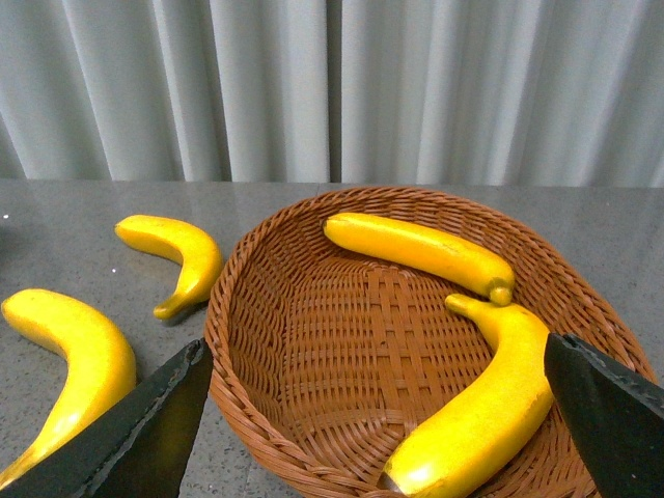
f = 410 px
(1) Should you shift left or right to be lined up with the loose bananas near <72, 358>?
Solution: Left!
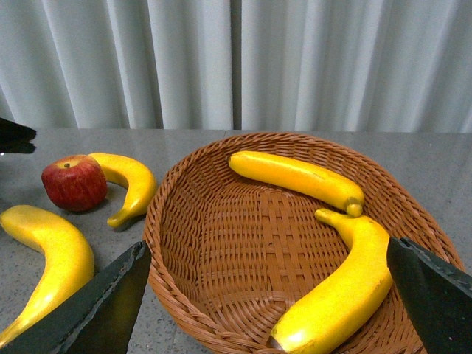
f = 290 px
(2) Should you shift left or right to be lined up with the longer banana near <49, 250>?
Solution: Left!
